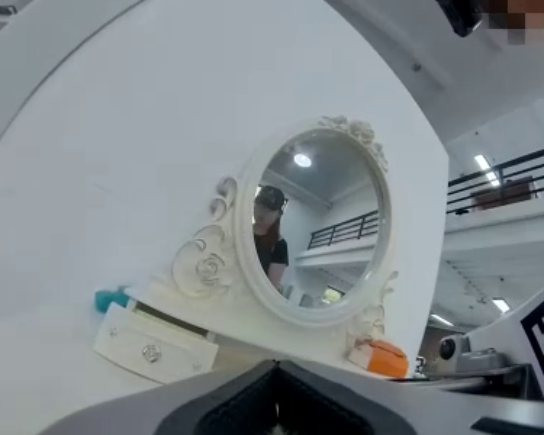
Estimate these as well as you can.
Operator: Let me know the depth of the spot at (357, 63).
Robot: 97.7 cm
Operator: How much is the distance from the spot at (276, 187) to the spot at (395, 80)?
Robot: 106.9 cm
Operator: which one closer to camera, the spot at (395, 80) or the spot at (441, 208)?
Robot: the spot at (441, 208)
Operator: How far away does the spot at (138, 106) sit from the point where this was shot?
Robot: 57.3 cm
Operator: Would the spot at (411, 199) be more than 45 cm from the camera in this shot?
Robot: yes
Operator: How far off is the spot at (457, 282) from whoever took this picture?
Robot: 276.7 cm
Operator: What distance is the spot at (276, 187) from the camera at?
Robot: 64.7 cm
